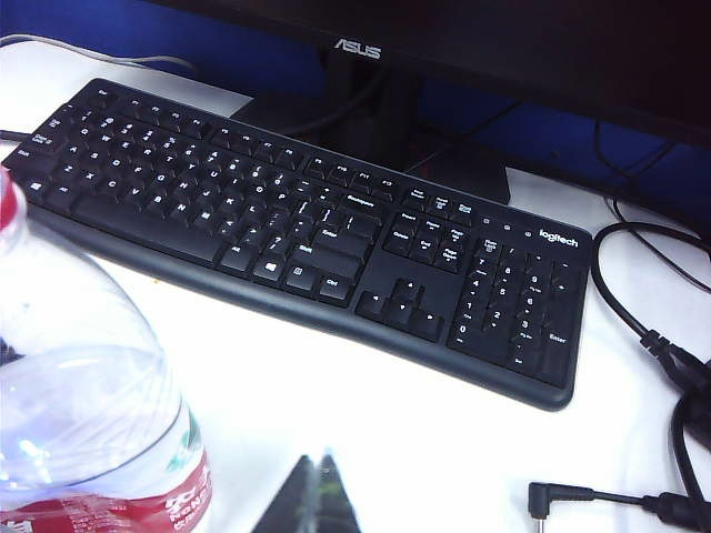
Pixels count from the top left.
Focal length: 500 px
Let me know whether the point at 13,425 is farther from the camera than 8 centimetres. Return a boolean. true
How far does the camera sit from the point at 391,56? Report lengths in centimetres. 31.9 centimetres
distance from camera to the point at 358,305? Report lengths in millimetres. 336 millimetres
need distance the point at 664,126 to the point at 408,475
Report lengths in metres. 0.253 metres
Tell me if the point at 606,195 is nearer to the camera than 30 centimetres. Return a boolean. false
